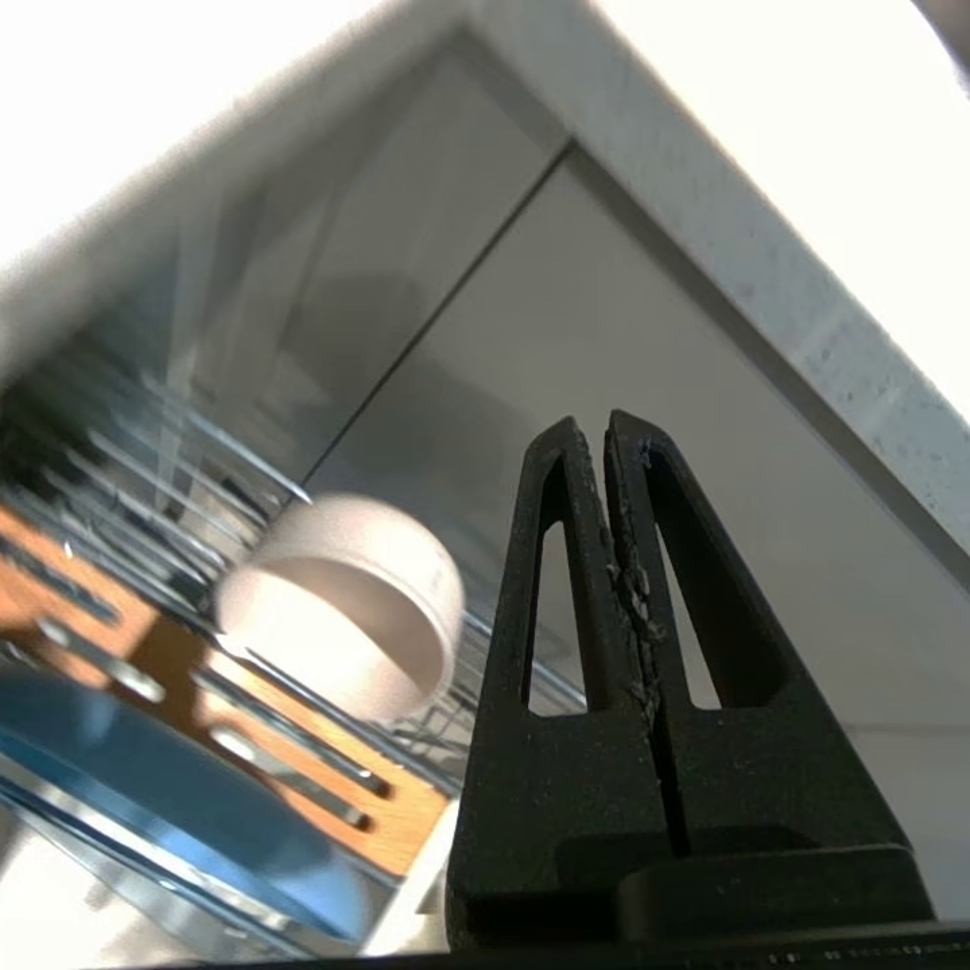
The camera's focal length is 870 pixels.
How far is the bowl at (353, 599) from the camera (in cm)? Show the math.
Real span ~ 11.2 cm
Opposite edges: (260, 543), (456, 662)
Span in the image = sqrt((456 - 260)**2 + (662 - 543)**2) = 229 px
Depth = focal length * real span / span in the image = 870 * 11.2 / 229 = 42.6 cm
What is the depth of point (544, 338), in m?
0.392
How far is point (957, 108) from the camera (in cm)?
28.2
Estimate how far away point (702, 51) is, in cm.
25.1
